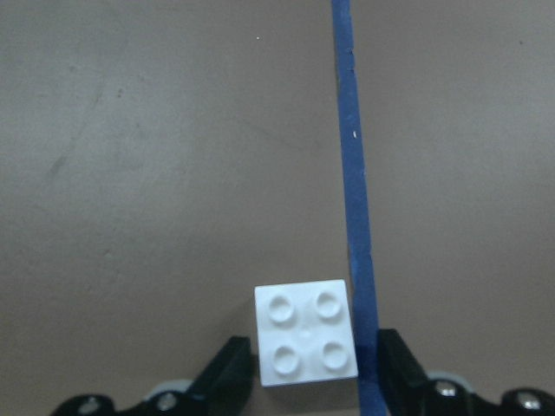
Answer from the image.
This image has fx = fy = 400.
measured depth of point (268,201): 170 mm
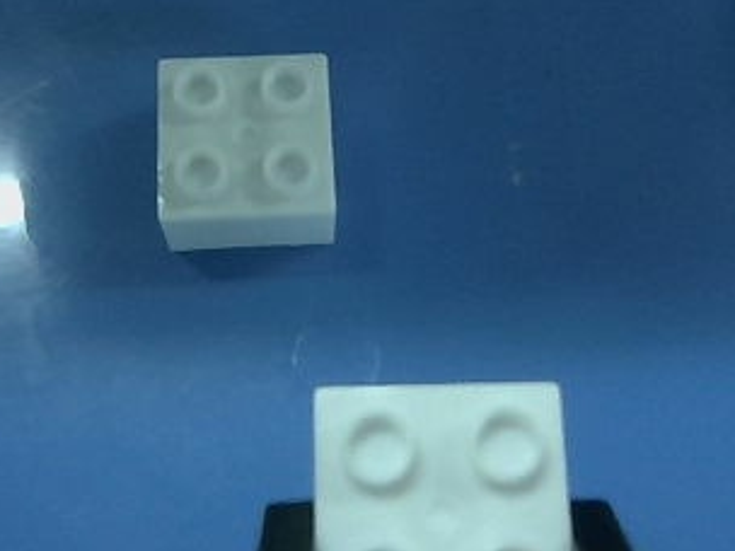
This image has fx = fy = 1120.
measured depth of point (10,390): 210 mm
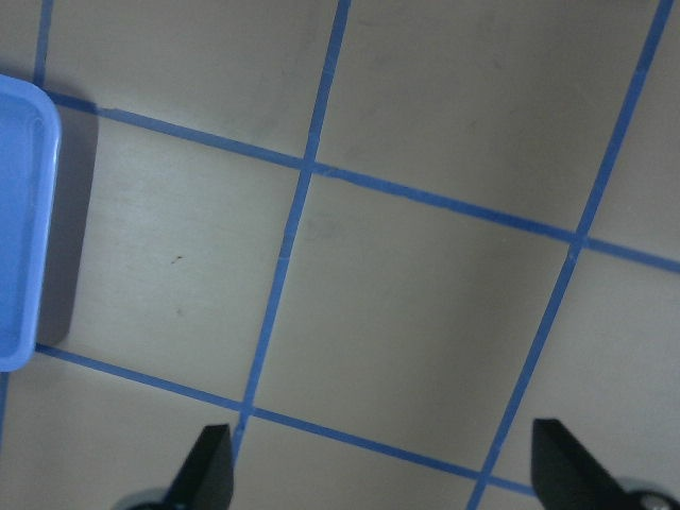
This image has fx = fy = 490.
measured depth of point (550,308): 434 mm
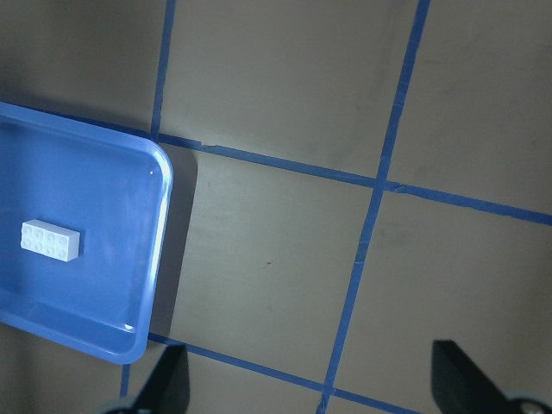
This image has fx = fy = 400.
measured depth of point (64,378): 535 mm
